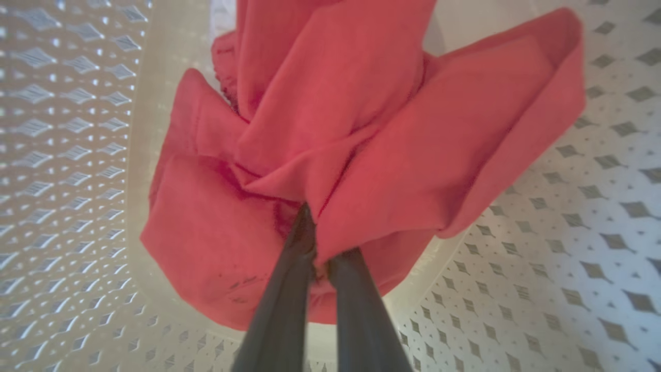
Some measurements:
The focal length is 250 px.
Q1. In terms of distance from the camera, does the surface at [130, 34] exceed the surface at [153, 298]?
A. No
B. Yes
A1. A

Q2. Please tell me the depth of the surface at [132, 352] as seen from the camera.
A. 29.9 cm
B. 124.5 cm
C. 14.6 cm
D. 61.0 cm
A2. C

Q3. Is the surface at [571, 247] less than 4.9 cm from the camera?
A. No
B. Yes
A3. A

